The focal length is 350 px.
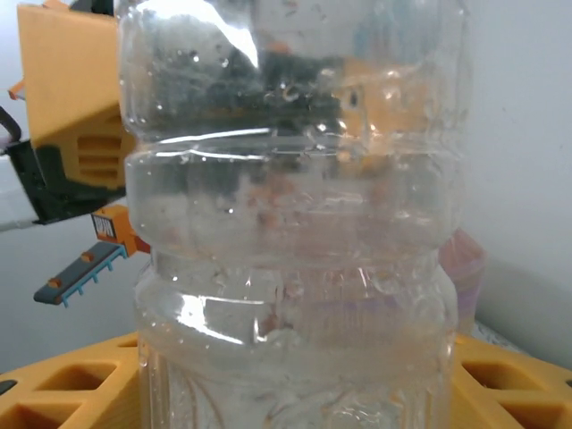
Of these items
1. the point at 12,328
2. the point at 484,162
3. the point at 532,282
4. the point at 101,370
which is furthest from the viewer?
the point at 484,162

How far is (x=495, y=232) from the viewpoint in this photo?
28.88 inches

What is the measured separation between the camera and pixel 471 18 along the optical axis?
0.694 meters

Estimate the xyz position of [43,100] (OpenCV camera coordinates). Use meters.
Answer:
(-0.061, -0.028, 0.087)

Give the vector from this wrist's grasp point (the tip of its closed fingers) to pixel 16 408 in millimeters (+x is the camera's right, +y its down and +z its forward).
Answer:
(-45, -2, -36)

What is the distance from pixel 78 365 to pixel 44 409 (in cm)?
1.3

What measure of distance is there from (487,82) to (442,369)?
778 millimetres

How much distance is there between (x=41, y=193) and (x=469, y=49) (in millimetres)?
761

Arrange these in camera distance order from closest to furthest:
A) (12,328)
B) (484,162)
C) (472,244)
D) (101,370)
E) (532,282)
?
(101,370), (472,244), (12,328), (532,282), (484,162)

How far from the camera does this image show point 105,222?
0.628 m

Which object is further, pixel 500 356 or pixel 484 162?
pixel 484 162

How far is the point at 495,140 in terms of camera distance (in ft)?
2.289

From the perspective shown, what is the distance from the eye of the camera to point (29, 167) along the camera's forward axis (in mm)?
228

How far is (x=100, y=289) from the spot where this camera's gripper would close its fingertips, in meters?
0.670

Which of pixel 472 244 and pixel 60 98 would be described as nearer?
pixel 60 98

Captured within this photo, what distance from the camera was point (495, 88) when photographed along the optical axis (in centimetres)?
67.9

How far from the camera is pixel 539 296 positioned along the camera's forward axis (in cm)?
66.4

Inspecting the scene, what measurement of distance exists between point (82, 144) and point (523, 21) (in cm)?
76.1

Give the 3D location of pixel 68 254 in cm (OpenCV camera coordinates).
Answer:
(-38.8, 7.2, 62.0)

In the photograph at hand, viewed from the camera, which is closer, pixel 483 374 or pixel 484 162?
pixel 483 374

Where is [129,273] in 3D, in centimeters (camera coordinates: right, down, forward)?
(-30.0, 11.3, 66.7)

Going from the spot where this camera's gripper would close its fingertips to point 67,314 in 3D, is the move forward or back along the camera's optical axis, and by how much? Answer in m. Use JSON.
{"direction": "forward", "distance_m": 0.552}

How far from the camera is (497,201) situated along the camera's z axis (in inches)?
28.21

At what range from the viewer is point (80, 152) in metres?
0.102

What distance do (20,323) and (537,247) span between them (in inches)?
37.53

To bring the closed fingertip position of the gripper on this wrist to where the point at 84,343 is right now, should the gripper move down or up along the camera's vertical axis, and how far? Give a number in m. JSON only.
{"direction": "down", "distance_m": 0.216}

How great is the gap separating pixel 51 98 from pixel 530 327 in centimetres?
85.4
